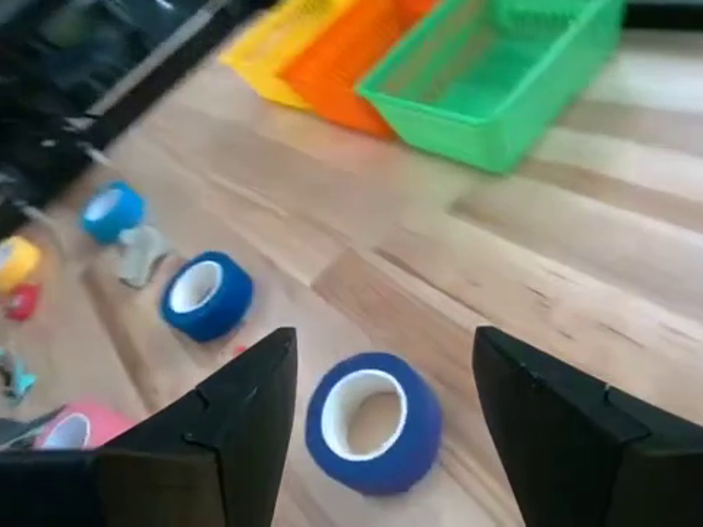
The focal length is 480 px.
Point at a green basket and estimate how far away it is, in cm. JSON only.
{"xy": [476, 81], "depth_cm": 35.7}
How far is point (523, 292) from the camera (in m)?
0.25
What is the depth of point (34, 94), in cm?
59.4
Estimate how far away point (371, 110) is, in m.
0.34
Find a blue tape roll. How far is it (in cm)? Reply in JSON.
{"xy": [385, 470], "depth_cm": 20.0}
